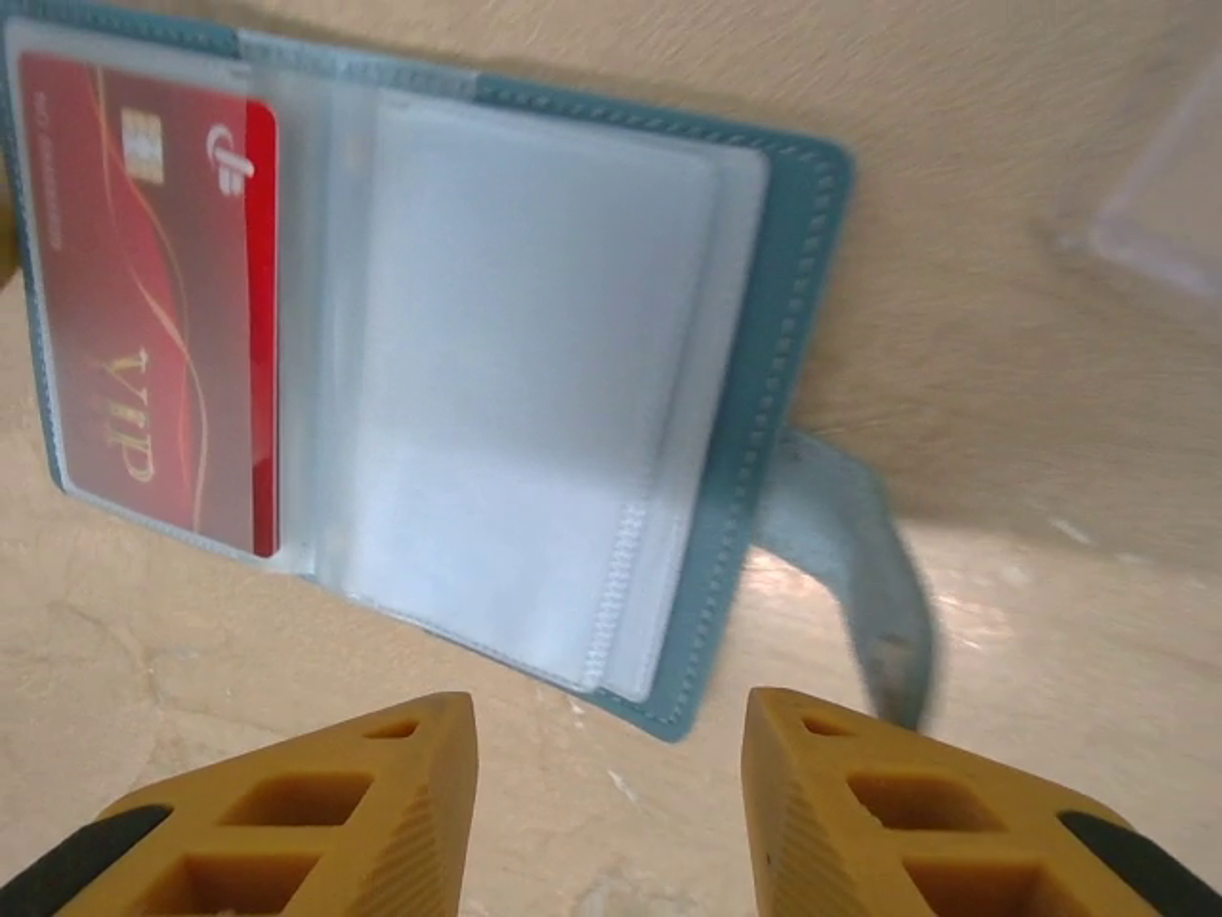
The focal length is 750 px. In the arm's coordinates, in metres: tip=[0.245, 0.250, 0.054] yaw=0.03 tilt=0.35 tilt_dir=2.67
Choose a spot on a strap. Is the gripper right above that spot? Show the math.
Strap: at (825, 520)
Where the gripper would land: (682, 587)
Gap right in the picture: about 0.022 m
Gap up in the picture: about 0.013 m
Picture right, in the arm's axes = (cos(yaw), sin(yaw)) = (cos(0.03), sin(0.03)) = (1.000, 0.030)
Picture up, in the arm's axes = (-sin(yaw), cos(yaw)) = (-0.030, 1.000)
Move = gap right * picture right + gap up * picture up = 0.022 * (1.000, 0.030) + 0.013 * (-0.030, 1.000) = (0.022, 0.014) m
Target = tip + move = (0.245, 0.250) + (0.022, 0.014) = (0.267, 0.264) m
Length of the move = sqrt(0.022^2 + 0.014^2) = 0.026 m
Lined up (within 0.02 m)? 0.026 >= 0.02, so no
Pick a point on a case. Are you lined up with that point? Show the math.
Case: at (434, 342)
Where the gripper would land: (682, 587)
Gap right in the picture: about -0.044 m
Gap up in the picture: about 0.040 m
Picture right, in the arm's axes = (cos(yaw), sin(yaw)) = (cos(0.03), sin(0.03)) = (1.000, 0.030)
Picture up, in the arm's axes = (-sin(yaw), cos(yaw)) = (-0.030, 1.000)
Move = gap right * picture right + gap up * picture up = -0.044 * (1.000, 0.030) + 0.040 * (-0.030, 1.000) = (-0.045, 0.039) m
Target = tip + move = (0.245, 0.250) + (-0.045, 0.039) = (0.200, 0.289) m
Length of the move = sqrt((-0.045)^2 + 0.039^2) = 0.060 m
Lined up (within 0.02 m)? 0.060 >= 0.02, so no
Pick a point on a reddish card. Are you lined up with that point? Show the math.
Reddish card: at (149, 170)
Where the gripper would land: (682, 587)
Gap right in the picture: about -0.095 m
Gap up in the picture: about 0.069 m
Picture right, in the arm's axes = (cos(yaw), sin(yaw)) = (cos(0.03), sin(0.03)) = (1.000, 0.030)
Picture up, in the arm's axes = (-sin(yaw), cos(yaw)) = (-0.030, 1.000)
Move = gap right * picture right + gap up * picture up = -0.095 * (1.000, 0.030) + 0.069 * (-0.030, 1.000) = (-0.097, 0.066) m
Target = tip + move = (0.245, 0.250) + (-0.097, 0.066) = (0.148, 0.316) m
Length of the move = sqrt((-0.097)^2 + 0.066^2) = 0.117 m
Lined up (within 0.02 m)? 0.117 >= 0.02, so no
